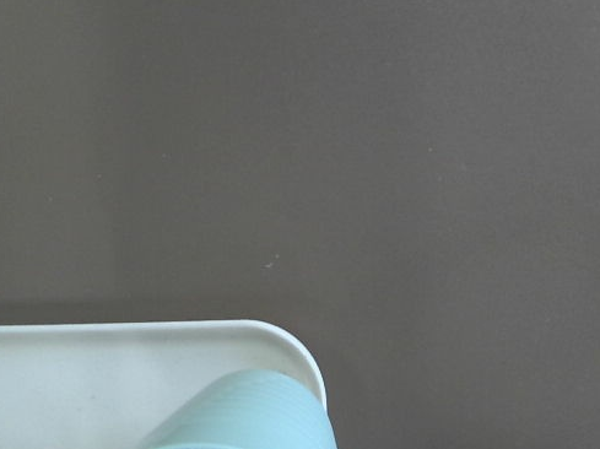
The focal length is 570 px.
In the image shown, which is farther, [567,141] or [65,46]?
[65,46]

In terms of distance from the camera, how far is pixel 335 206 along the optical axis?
245mm

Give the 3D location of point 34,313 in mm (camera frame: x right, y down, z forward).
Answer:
(-127, 43, 271)

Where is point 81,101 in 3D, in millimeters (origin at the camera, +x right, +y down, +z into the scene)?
(-100, -56, 263)

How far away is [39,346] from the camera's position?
0.269 meters

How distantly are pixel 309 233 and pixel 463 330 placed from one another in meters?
0.077

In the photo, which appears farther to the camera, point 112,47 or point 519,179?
point 112,47

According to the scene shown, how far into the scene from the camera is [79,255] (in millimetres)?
266

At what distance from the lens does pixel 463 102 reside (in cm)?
23.4

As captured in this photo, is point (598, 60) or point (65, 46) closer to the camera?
point (598, 60)

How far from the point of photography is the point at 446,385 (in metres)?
0.239

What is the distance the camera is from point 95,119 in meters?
0.262

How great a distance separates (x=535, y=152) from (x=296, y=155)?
0.098 meters

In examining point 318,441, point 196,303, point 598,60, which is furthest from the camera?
point 196,303

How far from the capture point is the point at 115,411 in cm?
26.4

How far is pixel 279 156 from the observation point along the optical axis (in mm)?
248

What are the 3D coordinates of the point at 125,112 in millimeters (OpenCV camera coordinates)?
(-79, -51, 259)

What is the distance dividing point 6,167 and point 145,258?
81mm

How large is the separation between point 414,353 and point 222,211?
10.4 cm

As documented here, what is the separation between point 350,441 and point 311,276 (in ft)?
0.246

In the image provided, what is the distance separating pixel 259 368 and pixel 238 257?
5.1cm

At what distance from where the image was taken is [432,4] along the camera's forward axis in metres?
0.235

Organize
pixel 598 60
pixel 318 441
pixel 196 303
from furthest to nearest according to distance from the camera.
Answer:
pixel 196 303 > pixel 598 60 > pixel 318 441
